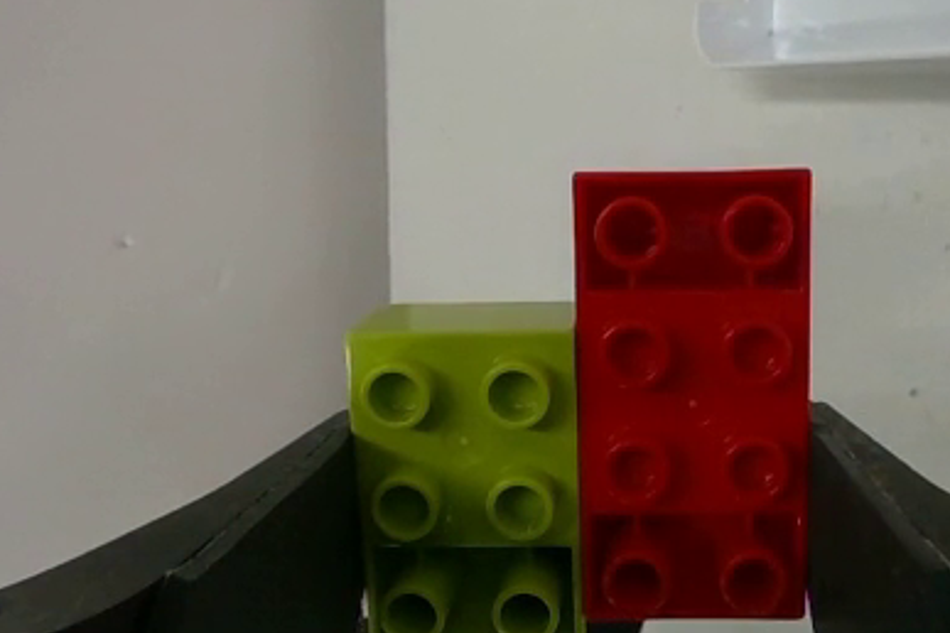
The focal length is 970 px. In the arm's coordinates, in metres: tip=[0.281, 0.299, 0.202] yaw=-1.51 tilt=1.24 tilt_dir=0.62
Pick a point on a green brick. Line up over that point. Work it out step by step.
Green brick: at (460, 391)
Spot straight below the gripper: (586, 426)
Gap right in the picture: about 0.007 m (measured in the arm's xy plane; from this camera angle, the point appears left of the landing spot)
Gap up in the picture: about 0.007 m
Picture right, in the arm's axes = (cos(yaw), sin(yaw)) = (cos(-1.51), sin(-1.51)) = (0.061, -0.998)
Picture up, in the arm's axes = (-sin(yaw), cos(yaw)) = (0.998, 0.061)
Move = gap right * picture right + gap up * picture up = 0.007 * (0.061, -0.998) + 0.007 * (0.998, 0.061) = (0.007, -0.007) m
Goal = tip + move = (0.281, 0.299) + (0.007, -0.007) = (0.288, 0.292) m
Distance to move = sqrt(0.007^2 + (-0.007)^2) = 0.010 m
Lined up to begin with (within 0.02 m)? 0.010 < 0.02, so yes
